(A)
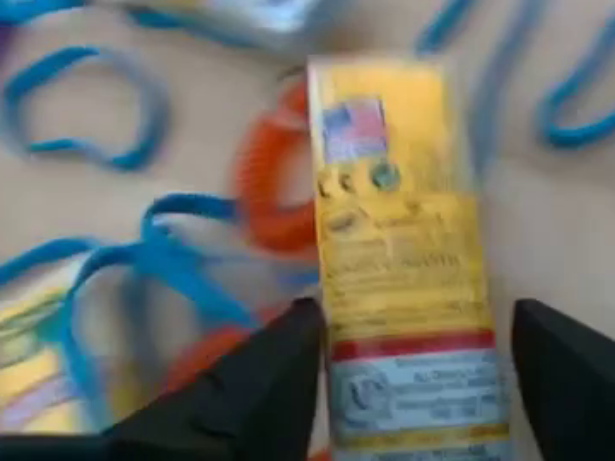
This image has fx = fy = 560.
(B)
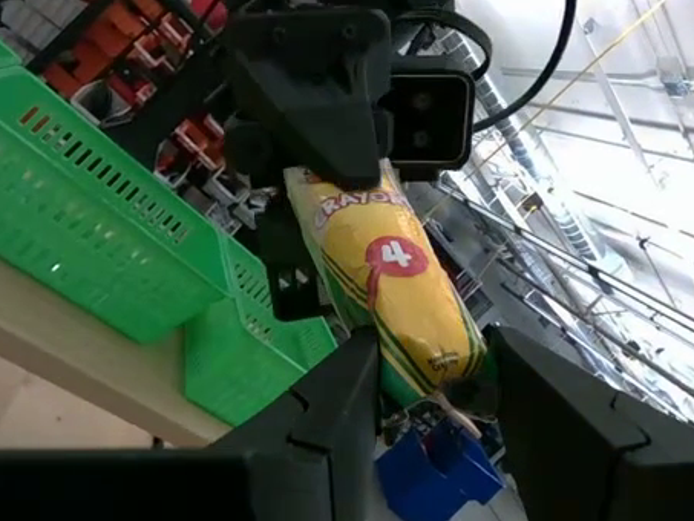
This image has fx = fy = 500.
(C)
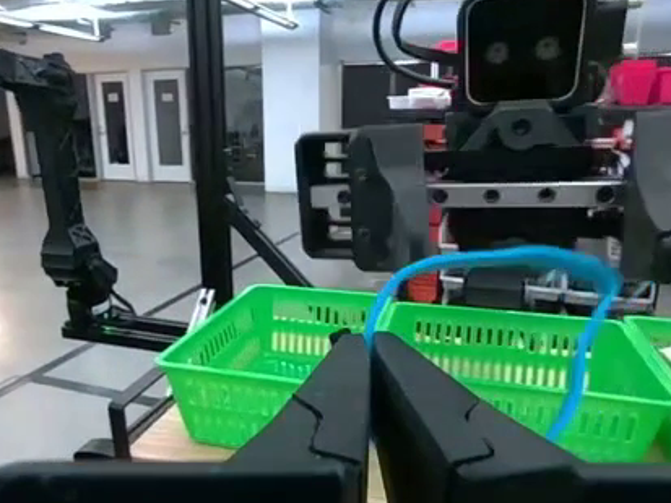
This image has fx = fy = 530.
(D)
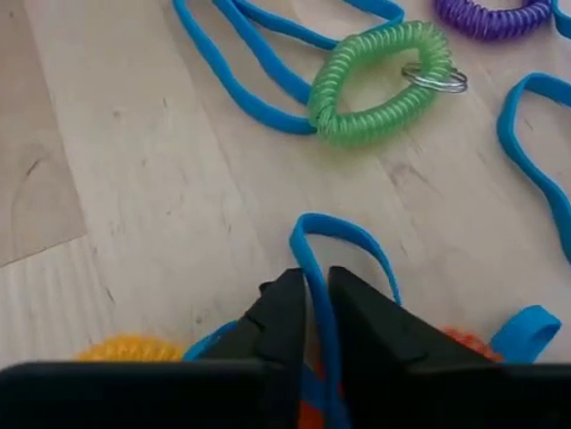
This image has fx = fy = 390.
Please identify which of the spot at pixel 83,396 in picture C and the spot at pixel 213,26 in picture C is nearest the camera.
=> spot at pixel 213,26 in picture C
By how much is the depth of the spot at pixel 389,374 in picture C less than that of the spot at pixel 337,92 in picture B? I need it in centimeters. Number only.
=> 9.0
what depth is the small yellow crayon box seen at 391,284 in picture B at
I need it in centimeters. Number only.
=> 12.1
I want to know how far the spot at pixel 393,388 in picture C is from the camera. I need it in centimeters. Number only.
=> 8.1
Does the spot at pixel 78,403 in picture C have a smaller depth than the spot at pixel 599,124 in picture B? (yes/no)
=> yes
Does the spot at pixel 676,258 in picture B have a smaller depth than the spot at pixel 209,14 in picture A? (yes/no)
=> no
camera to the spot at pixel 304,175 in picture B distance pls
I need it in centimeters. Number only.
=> 15.2
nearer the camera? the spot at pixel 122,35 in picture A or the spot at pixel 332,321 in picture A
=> spot at pixel 332,321 in picture A
